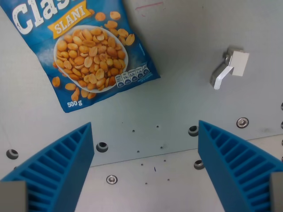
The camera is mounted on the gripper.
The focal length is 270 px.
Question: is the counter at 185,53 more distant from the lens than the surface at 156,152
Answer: no

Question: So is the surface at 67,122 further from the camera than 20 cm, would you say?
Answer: yes

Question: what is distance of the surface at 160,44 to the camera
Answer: Roughly 41.3 cm from the viewpoint.

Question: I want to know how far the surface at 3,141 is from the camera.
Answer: The surface at 3,141 sits about 48.4 cm away.

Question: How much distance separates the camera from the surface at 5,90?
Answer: It's about 44.1 cm away.

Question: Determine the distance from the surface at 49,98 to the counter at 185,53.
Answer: Close to 23.5 cm.

